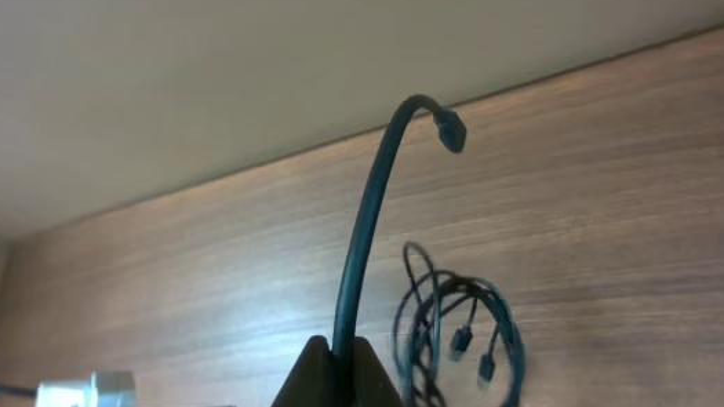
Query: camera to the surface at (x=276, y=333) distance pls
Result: Maybe 523 millimeters.
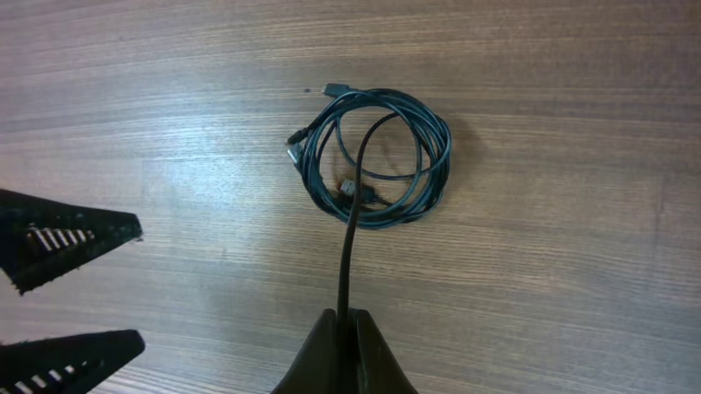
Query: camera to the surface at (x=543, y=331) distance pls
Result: Maybe 293 millimeters.
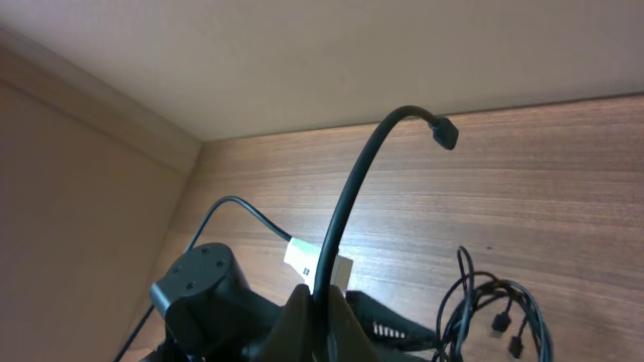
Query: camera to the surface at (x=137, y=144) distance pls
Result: Maybe 844 millimeters.
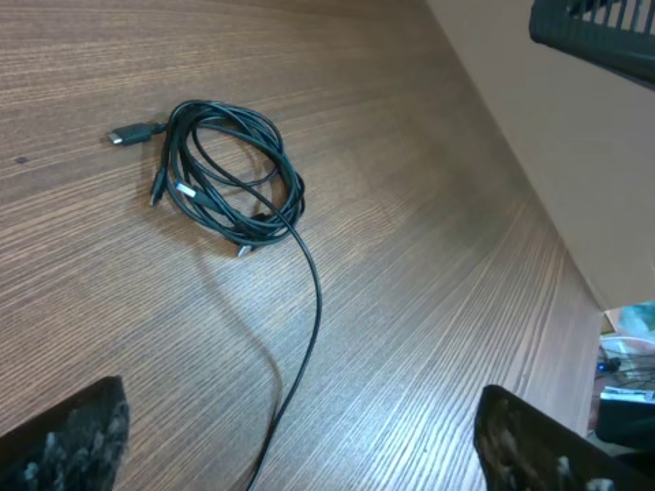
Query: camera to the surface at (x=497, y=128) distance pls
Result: Maybe 822 millimeters.
